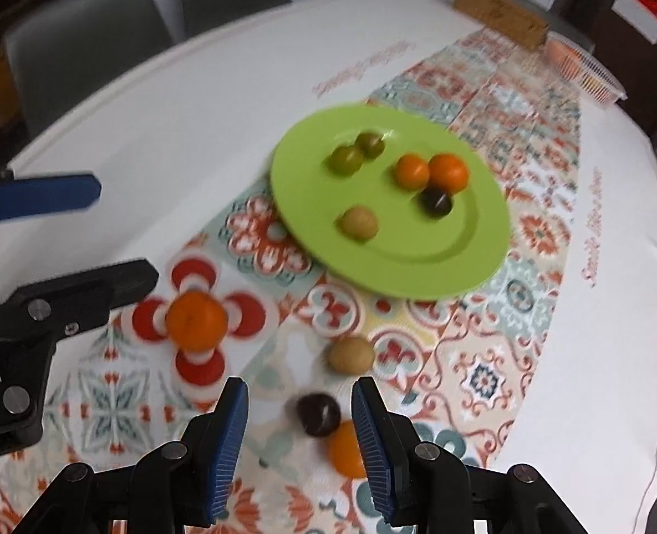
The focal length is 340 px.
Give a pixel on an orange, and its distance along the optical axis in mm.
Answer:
[197, 321], 194 mm

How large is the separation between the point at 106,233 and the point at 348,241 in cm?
20.4

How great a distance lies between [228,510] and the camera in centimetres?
16.8

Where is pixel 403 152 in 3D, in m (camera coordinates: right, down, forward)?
(0.076, -0.116, 0.327)

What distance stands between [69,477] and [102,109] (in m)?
0.436

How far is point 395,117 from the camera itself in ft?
1.100

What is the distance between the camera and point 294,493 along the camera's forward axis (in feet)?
0.592

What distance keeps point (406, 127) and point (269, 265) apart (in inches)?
8.20

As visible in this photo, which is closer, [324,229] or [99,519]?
[99,519]

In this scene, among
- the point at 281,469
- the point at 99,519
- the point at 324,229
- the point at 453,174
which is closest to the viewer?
the point at 99,519

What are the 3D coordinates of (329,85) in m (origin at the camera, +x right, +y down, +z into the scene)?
(0.005, -0.227, 0.384)

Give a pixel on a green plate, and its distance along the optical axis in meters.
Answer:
[467, 262], 0.262 meters

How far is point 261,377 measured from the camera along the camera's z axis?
0.702ft

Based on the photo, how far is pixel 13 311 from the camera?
0.062 metres

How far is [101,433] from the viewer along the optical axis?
175 millimetres

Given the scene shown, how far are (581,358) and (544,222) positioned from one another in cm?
15.3

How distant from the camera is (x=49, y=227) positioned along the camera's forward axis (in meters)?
0.243

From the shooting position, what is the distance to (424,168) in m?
0.285

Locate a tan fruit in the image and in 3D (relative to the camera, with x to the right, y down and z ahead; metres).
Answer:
(352, 355), at (0.015, 0.054, 0.207)

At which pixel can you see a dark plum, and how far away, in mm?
[319,413], 188 mm

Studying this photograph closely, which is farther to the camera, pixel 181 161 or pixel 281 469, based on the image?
pixel 181 161
